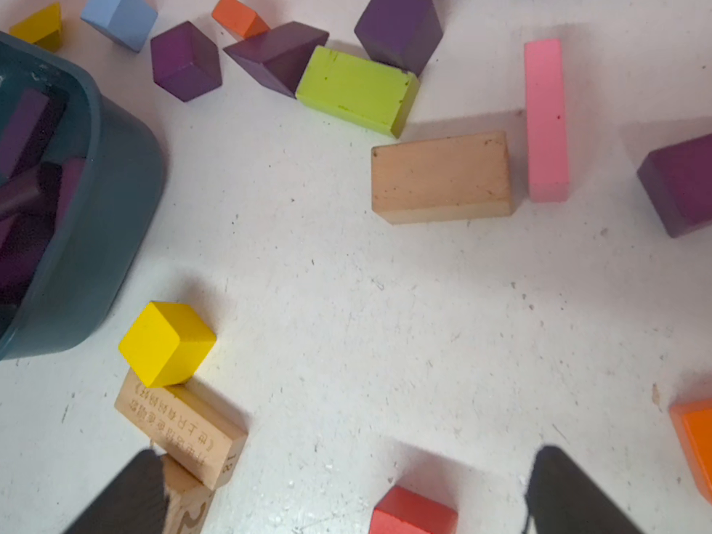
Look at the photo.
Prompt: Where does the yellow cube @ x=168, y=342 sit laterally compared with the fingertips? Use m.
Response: 0.092 m to the left

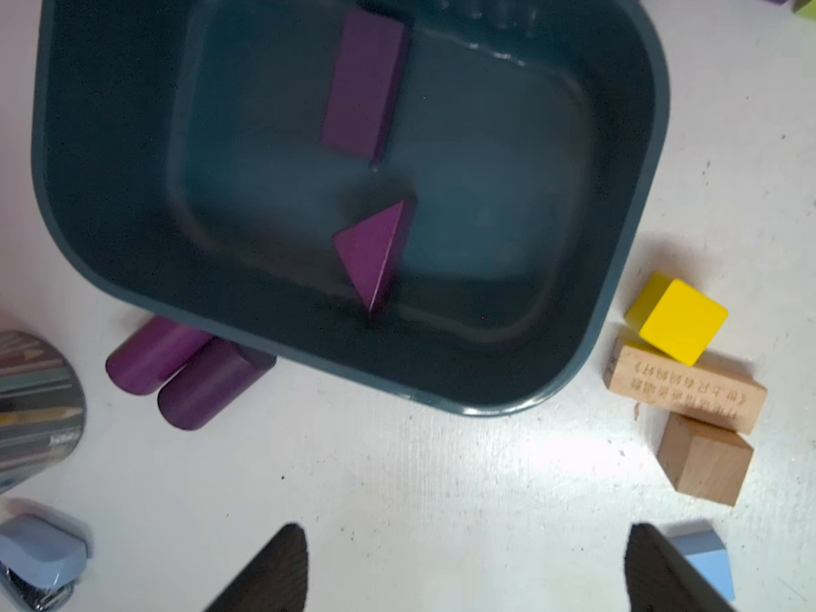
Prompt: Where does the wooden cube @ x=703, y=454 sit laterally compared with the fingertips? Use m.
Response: 0.114 m to the right

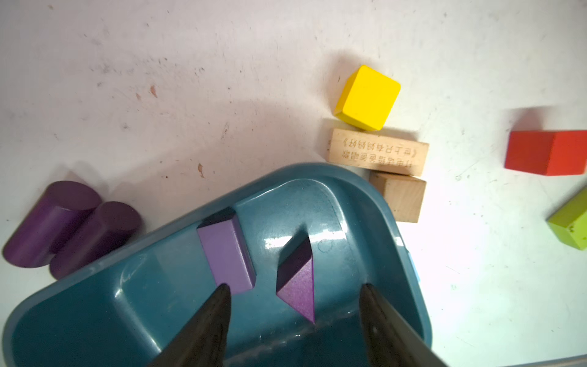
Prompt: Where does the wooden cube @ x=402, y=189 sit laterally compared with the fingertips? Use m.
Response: 0.076 m to the right

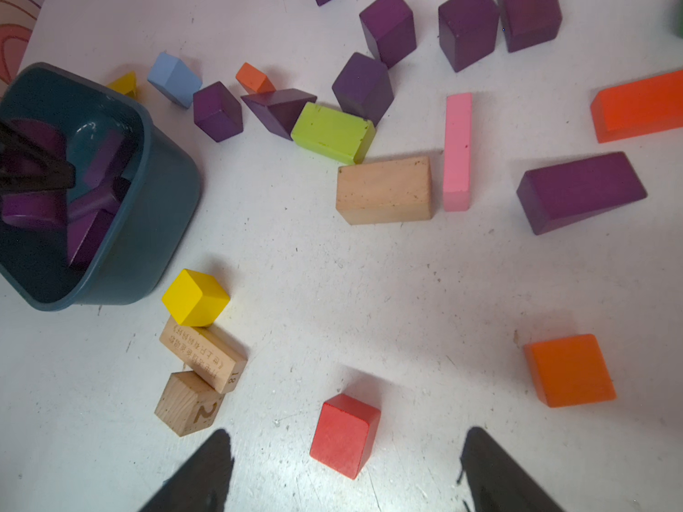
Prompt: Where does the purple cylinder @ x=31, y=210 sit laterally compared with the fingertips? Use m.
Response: 0.218 m to the left

